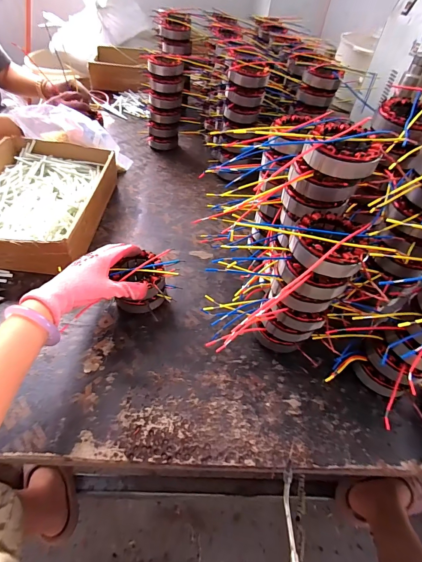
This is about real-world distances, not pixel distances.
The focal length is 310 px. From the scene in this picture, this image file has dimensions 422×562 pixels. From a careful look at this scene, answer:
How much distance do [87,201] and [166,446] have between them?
16.65 inches

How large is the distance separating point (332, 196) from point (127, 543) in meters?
0.89

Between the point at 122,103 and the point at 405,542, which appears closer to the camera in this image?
the point at 405,542

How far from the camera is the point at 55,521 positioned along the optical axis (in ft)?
2.13

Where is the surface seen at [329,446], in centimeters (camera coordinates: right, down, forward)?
(15.4, 21.3, 43.6)

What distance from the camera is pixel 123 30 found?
1170 millimetres

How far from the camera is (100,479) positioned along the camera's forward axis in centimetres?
72.6

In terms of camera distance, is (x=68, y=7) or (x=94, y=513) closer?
(x=94, y=513)

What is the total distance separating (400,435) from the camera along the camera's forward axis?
1.493 feet

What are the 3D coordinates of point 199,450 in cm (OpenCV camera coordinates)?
(-1.5, 21.0, 41.6)

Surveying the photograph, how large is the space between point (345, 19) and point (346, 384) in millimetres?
1743

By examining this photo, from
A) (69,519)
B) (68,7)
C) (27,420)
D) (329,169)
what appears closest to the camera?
(329,169)

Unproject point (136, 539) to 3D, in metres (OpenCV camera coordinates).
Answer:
(-0.178, 0.601, 0.793)

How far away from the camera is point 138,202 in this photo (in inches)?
28.05

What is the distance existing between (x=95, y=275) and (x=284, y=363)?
31.2 cm

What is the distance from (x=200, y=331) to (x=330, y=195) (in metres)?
0.29

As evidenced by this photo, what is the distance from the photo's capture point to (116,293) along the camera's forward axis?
1.433 feet

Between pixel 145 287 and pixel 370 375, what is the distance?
13.83 inches

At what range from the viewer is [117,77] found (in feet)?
3.43

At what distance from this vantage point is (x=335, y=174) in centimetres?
36.1

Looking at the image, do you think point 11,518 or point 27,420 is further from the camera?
point 11,518

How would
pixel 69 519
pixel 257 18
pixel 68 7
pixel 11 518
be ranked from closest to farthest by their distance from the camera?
pixel 11 518
pixel 69 519
pixel 257 18
pixel 68 7

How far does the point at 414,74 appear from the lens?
65.4cm
